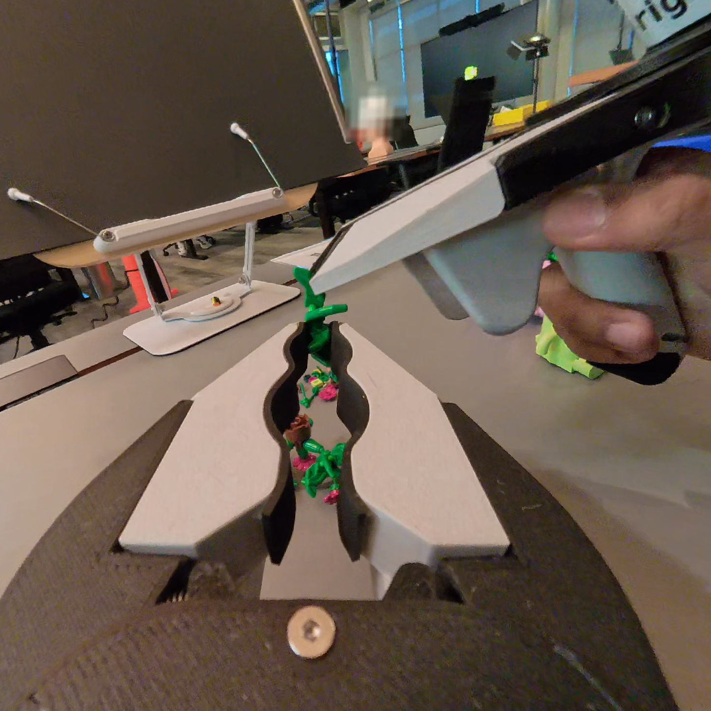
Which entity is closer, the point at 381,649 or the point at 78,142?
the point at 381,649

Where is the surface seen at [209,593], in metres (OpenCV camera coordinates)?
(-0.022, 0.034, 0.055)

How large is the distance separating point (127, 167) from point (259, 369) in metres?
0.412

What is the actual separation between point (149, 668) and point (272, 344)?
0.082 m

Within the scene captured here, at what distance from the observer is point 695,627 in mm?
157

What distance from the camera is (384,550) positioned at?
0.070m

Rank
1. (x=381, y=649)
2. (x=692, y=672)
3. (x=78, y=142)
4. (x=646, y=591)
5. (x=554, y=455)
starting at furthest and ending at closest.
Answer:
(x=78, y=142) > (x=554, y=455) > (x=646, y=591) > (x=692, y=672) > (x=381, y=649)

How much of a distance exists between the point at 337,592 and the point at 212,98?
501 millimetres

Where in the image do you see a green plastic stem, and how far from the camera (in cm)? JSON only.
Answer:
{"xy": [318, 320], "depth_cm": 13.9}

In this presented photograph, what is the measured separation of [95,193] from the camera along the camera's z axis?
0.377 meters

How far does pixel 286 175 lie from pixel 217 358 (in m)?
0.239

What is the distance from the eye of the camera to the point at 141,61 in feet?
1.323

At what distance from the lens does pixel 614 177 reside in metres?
0.137

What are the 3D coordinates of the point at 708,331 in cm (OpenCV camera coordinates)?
(13.8, -1.0, 17.3)

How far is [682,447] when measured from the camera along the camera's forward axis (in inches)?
9.20

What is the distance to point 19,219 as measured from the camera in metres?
0.346

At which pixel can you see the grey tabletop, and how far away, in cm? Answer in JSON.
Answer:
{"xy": [611, 478], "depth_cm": 22.1}

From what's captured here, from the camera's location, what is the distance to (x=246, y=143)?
1.492ft

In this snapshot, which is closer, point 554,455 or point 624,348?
point 624,348
